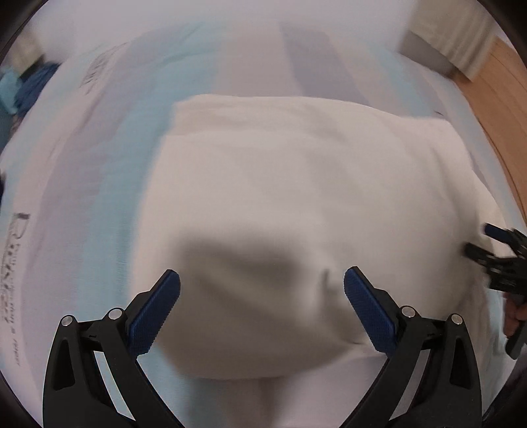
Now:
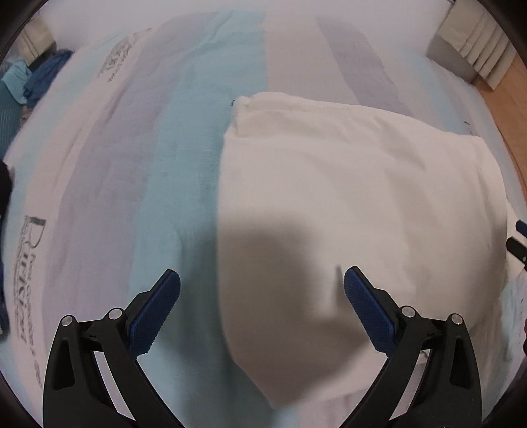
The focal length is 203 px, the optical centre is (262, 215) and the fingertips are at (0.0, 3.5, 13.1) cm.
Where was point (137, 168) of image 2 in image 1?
[99, 169]
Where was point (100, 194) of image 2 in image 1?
[70, 193]
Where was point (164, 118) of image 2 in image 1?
[125, 124]
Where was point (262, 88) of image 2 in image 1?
[205, 91]
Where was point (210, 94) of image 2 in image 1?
[163, 101]
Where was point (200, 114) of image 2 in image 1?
[153, 119]
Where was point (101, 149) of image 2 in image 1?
[75, 155]
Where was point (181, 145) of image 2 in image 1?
[136, 147]
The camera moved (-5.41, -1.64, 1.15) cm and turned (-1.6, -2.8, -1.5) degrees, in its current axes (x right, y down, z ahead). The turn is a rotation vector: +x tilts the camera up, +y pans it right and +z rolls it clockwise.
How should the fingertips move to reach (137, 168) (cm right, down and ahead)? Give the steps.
Match in image 1: (99, 169)
Lens distortion: too large to triangulate
Depth by eye ≈ 16.7 cm
Right of the camera ≈ -12.2 cm
Down from the camera ≈ -4.6 cm
Offset = (right, down, depth) − fingertips = (-12.2, -4.6, 16.7) − (0.0, 3.5, 13.1) = (-12.2, -8.1, 3.6) cm
If I closed now, would that point be between the fingertips? no
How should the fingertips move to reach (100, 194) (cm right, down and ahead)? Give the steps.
Match in image 1: (70, 193)
Lens distortion: too large to triangulate
Depth by eye ≈ 15.3 cm
Right of the camera ≈ -16.1 cm
Down from the camera ≈ -2.1 cm
Offset = (right, down, depth) − fingertips = (-16.1, -2.1, 15.3) − (0.0, 3.5, 13.1) = (-16.1, -5.6, 2.2) cm
If I closed now, would that point be between the fingertips? no
